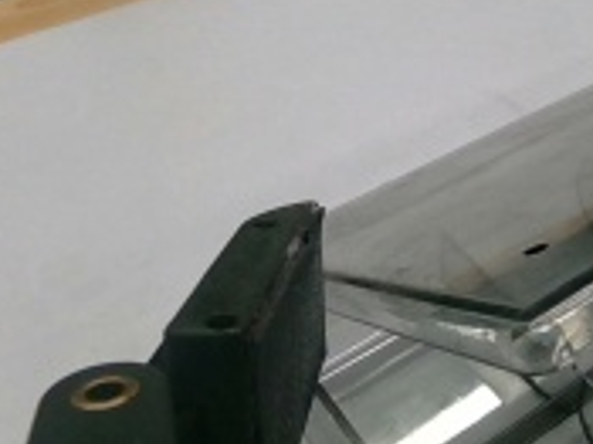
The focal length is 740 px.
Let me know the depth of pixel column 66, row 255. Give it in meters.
0.261 m

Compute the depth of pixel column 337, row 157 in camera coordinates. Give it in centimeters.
28.2 cm

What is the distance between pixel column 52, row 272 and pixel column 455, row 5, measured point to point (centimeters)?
21.8 cm

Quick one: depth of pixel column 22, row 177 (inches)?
11.5 in

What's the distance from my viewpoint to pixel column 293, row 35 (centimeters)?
34.2 cm

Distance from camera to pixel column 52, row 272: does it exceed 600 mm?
no

